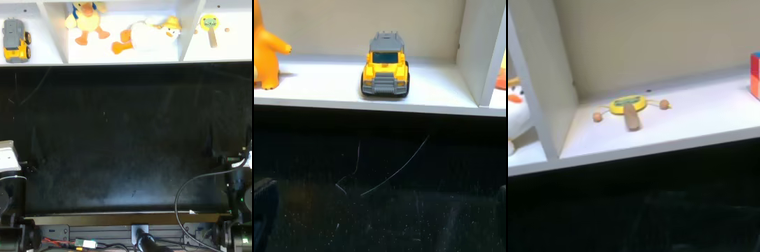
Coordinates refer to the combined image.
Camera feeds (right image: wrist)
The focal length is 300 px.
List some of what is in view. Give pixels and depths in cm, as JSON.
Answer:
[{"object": "small rattle", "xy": [628, 110], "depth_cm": 37.3}]

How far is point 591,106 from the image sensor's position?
0.433 m

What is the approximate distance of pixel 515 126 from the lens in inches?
13.00

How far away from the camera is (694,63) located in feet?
1.514

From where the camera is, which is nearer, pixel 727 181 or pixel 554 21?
pixel 727 181

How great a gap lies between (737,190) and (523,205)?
0.281m

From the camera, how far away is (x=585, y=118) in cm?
40.0

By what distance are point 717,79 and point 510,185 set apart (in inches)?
13.83

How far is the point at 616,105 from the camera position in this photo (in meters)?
0.406

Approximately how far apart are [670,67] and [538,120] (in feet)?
0.786

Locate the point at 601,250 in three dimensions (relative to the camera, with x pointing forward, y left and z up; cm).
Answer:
(30.4, 3.4, -13.1)

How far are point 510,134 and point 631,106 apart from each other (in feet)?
0.498

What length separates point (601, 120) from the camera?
0.384m

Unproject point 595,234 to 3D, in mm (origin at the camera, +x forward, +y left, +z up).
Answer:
(327, 44, -122)

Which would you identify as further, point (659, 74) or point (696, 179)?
point (659, 74)

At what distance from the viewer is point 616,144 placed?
32.1 centimetres

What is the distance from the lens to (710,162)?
1.357 ft

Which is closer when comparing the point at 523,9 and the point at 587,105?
the point at 523,9
